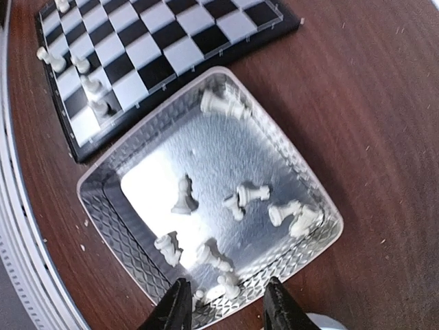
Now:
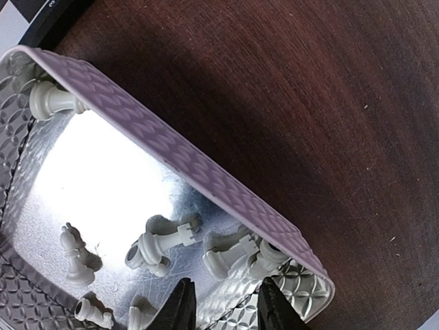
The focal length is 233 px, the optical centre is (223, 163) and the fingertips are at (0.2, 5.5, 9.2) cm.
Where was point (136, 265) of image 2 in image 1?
[229, 205]
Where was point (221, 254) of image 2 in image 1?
[281, 209]
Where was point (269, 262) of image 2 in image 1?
[306, 219]
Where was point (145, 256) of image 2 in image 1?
[241, 197]
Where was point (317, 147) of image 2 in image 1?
[338, 164]
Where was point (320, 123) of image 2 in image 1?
[341, 151]
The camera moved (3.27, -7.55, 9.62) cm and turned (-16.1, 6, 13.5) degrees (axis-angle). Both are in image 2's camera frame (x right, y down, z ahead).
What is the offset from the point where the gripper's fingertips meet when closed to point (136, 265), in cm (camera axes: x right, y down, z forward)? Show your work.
Same point in image 1: (229, 205)
Lens distortion: too large to triangulate
Depth by eye ≈ 10.8 cm
Right of the camera ≈ -4.5 cm
Down from the camera ≈ 5.3 cm
Offset = (right, down, depth) - fingertips = (-4.5, 5.3, 10.8) - (0.2, 5.5, 9.2) = (-4.7, -0.2, 1.6) cm
Between the fingers? maybe
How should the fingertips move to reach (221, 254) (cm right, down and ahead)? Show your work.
Same point in image 1: (281, 209)
Lens distortion: small
Corrected for the turn = (281, 209) rotated by (16.1, -6, -13.5) degrees = (257, 132)
Parallax in y = 132 - 254 = -122 px
Pixels from centre = 132 - 163 = -31 px
Depth = (focal length * move down - pixels from centre * move ahead) / parallax = (233 * (-7.55) - (-31) * 9.62) / (-122) = (-1759.15 - (-298.22)) / (-122) = -1460.93 / (-122) = 12.0 cm
Right of the camera ≈ -0.1 cm
Down from the camera ≈ 4.9 cm
Offset = (right, down, depth) - fingertips = (-0.1, 4.9, 12.0) - (0.2, 5.5, 9.2) = (-0.3, -0.6, 2.8) cm
Between the fingers? no
